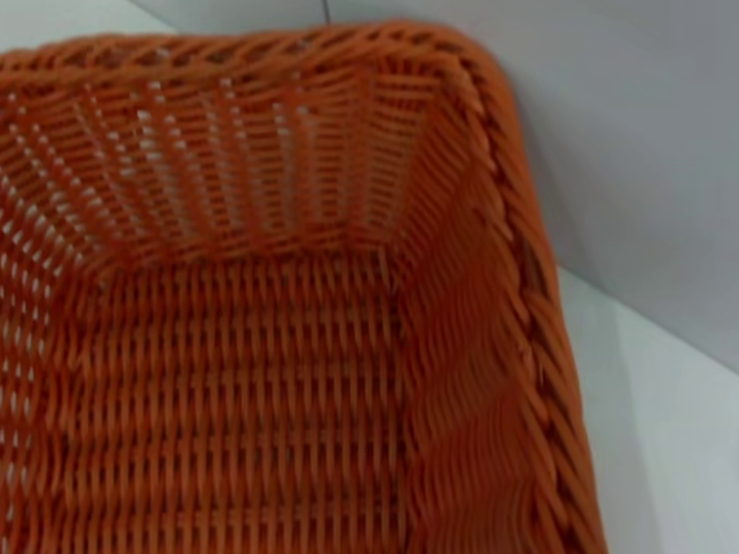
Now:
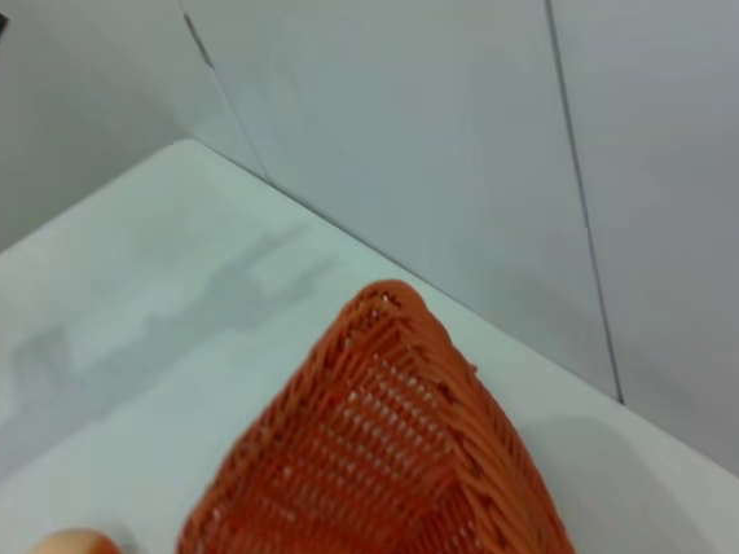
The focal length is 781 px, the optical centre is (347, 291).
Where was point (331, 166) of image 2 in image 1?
out of view
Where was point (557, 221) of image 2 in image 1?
out of view
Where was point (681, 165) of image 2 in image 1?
out of view
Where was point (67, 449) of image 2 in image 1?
out of view
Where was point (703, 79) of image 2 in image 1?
out of view
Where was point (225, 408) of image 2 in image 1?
out of view
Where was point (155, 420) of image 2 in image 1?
out of view
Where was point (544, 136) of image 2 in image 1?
out of view
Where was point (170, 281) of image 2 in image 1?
out of view
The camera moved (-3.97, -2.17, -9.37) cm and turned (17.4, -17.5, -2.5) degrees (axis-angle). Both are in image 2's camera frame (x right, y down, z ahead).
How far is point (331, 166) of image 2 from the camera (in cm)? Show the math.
In image 1: out of view, so can't triangulate
Depth ≈ 57.0 cm
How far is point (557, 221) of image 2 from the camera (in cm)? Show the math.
In image 1: out of view, so can't triangulate
Depth ≈ 37.6 cm
